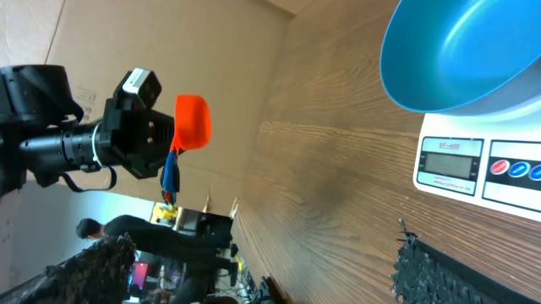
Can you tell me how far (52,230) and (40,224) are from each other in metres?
0.180

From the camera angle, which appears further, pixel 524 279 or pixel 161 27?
pixel 161 27

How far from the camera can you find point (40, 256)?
377.7 cm

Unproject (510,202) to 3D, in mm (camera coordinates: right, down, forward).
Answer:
(206, 44, 232)

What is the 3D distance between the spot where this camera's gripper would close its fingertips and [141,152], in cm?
25.6

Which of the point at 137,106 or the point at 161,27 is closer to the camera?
the point at 137,106

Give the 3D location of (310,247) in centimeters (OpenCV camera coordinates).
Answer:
(7.9, 17.9, 51.0)

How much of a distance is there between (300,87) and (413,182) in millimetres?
457

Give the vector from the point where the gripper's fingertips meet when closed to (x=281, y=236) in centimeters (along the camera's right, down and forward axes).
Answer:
(3.1, 16.0, 53.2)

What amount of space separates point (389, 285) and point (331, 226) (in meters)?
0.143

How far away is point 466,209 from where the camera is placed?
0.276 metres

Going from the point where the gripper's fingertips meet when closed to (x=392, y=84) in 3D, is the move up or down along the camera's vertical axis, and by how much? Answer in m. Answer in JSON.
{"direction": "up", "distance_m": 0.103}

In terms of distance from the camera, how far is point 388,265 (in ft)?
1.135

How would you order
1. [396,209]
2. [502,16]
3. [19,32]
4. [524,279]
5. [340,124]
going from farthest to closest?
[19,32], [340,124], [396,209], [502,16], [524,279]

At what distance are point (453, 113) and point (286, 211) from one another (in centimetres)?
46.1

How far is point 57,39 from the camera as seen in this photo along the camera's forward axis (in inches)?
30.72

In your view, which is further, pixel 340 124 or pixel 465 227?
pixel 340 124

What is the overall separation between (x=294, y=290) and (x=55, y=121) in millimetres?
473

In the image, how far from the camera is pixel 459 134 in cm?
27.9

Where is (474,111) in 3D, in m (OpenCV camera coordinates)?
(0.163, -0.031, 0.215)

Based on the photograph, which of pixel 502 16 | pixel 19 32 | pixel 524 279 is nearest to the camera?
pixel 524 279

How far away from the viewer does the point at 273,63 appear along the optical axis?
0.966 m

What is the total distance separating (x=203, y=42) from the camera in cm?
88.3

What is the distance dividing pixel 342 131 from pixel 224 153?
1.733ft

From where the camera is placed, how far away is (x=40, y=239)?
12.315 ft

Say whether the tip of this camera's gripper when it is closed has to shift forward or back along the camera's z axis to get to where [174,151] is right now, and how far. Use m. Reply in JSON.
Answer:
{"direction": "forward", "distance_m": 0.165}

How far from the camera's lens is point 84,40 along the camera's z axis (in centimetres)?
79.6
